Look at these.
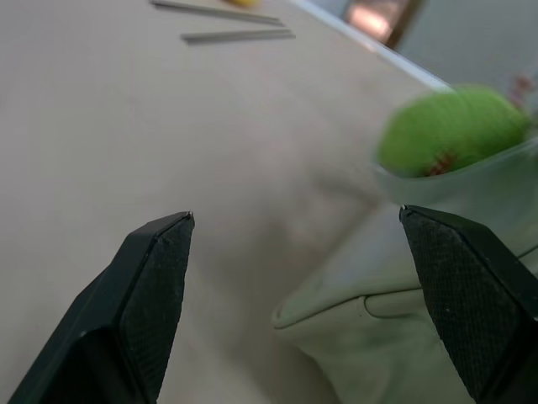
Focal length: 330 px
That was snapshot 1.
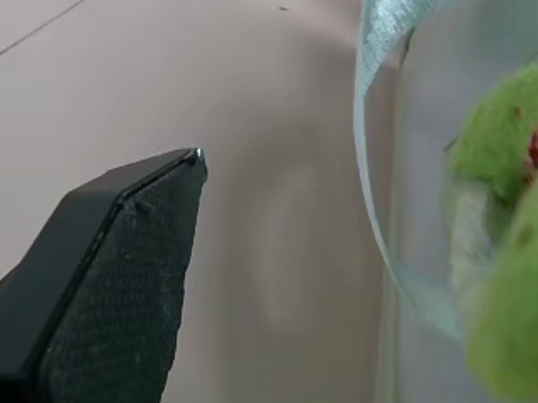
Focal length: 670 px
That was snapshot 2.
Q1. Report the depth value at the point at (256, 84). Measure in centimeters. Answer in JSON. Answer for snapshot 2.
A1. {"value_cm": 27.6}

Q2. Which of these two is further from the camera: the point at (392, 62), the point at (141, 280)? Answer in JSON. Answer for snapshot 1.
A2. {"value": "point at (392, 62)"}

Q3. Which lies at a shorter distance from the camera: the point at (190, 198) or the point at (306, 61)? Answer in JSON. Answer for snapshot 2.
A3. {"value": "point at (190, 198)"}

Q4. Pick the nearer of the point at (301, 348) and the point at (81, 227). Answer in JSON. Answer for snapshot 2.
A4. {"value": "point at (81, 227)"}

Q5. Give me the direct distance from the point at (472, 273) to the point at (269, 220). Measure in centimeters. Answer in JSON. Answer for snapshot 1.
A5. {"value_cm": 17.4}

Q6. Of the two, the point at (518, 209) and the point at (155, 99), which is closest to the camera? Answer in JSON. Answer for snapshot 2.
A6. {"value": "point at (518, 209)"}

